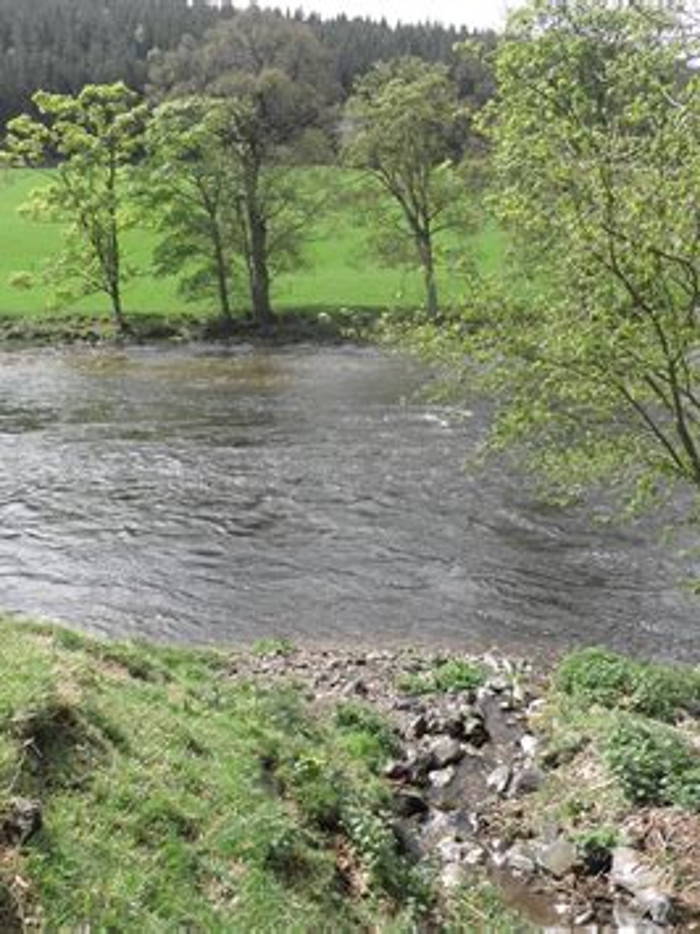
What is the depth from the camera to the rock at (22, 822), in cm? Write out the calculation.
Edges: (22, 796), (22, 844)
Physical span parallel to the image plane ≈ 31.5 cm
Apparent span = 844 − 796 = 48 px
Focal length ≈ 900 px
Depth = focal length × physical span / apparent span = 900 × 31.5 / 48 = 590.6 cm
